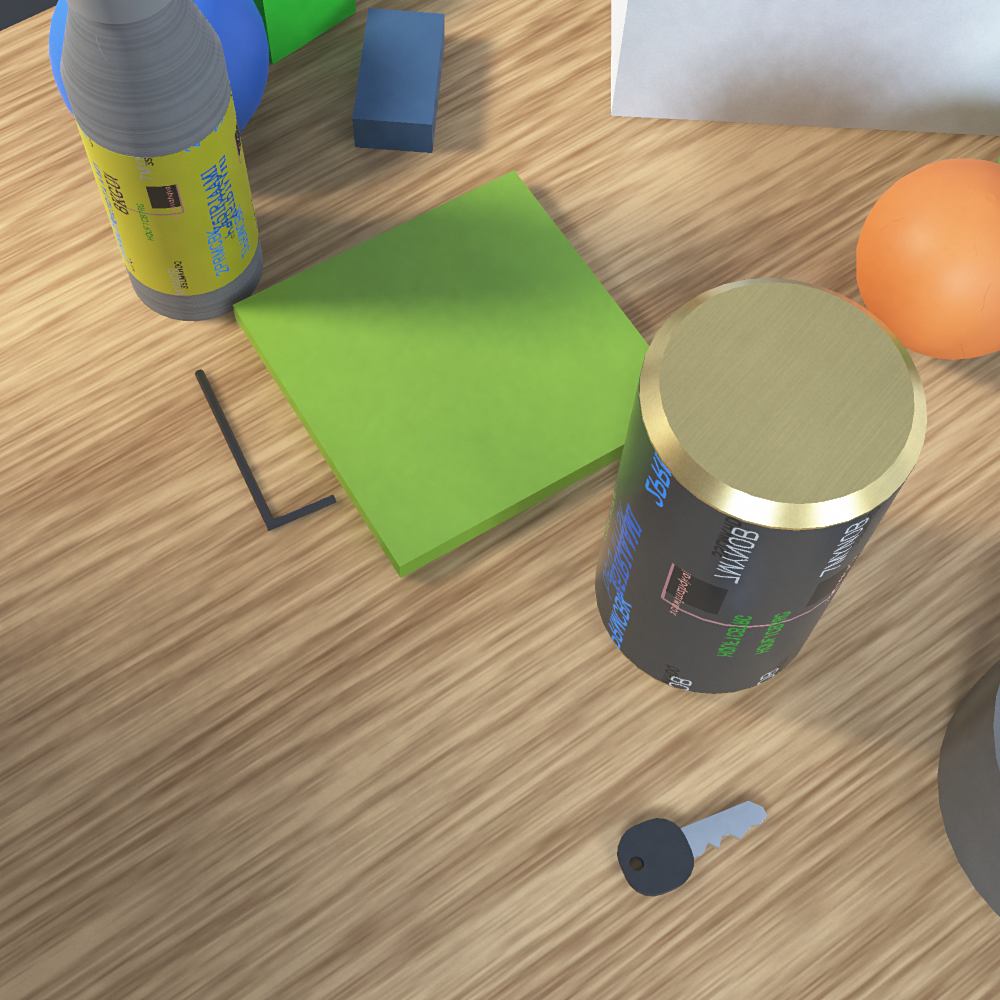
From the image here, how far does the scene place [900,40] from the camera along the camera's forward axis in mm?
482

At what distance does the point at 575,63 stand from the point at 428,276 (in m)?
0.112

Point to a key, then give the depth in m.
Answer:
(678,846), 0.405 m

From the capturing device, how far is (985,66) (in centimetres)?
49.2

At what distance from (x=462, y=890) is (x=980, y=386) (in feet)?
0.763

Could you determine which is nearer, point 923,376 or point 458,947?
point 458,947

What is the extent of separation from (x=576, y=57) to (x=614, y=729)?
252mm

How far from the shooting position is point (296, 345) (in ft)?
1.528

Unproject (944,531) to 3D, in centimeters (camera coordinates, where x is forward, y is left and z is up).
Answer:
(45.4, -13.7, -1.0)

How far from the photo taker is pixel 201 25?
0.392 meters

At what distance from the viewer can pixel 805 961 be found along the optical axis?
39.6 centimetres

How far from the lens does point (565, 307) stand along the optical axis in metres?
0.475

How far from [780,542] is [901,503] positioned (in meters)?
0.144

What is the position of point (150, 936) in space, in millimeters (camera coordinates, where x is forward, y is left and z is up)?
(393, 94, -117)

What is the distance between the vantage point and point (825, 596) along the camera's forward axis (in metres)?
0.375

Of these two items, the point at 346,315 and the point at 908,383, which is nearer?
the point at 908,383

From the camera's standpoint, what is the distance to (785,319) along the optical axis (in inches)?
13.41

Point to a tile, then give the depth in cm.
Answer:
(453, 368), 46.4 cm

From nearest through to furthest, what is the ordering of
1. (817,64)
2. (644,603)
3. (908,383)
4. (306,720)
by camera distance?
(908,383), (644,603), (306,720), (817,64)
